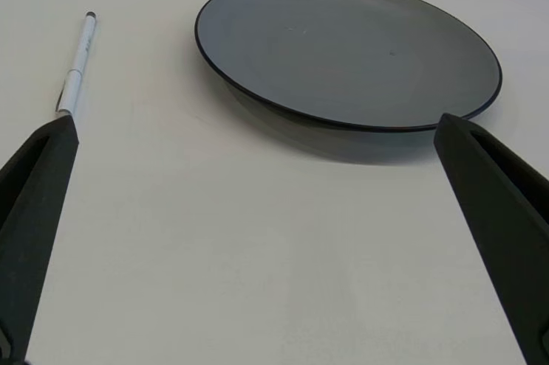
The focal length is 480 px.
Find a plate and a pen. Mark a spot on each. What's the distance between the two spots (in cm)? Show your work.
Plate: pixel (346, 50), depth ≈ 37.7 cm
Pen: pixel (77, 63), depth ≈ 34.5 cm
Gap across the image ≈ 20.3 cm
Depth gap = 37.7 − 34.5 = 3.2 cm
Straight-line distance = √(gap across the image² + depth gap²) = √(20.3² + 3.2²) = 20.6 cm
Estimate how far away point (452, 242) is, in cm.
24.7
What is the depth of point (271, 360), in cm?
19.5
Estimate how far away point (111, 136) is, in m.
0.294
